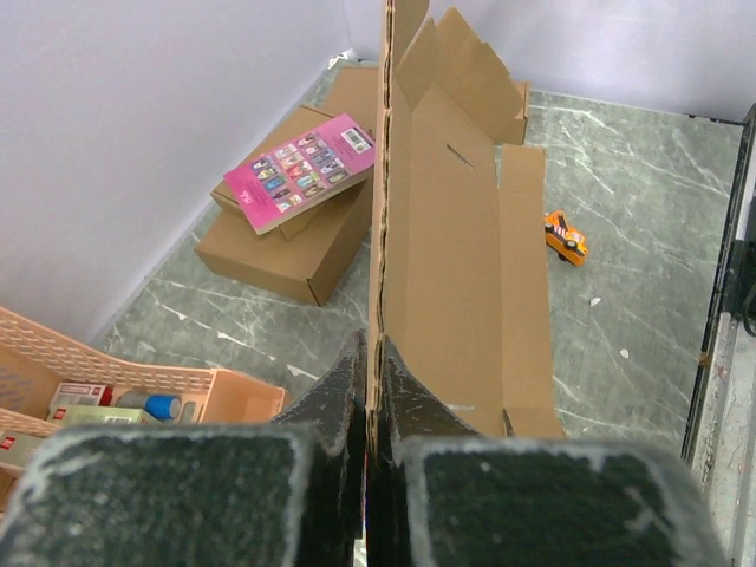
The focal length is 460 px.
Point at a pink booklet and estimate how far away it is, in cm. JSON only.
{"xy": [326, 160], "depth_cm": 61.8}
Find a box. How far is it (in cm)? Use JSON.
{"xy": [66, 416], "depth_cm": 51.5}
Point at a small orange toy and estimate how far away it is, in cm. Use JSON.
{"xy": [565, 239], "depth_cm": 58.9}
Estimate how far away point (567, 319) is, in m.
0.553
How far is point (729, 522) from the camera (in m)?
0.423
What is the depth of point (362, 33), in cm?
91.7
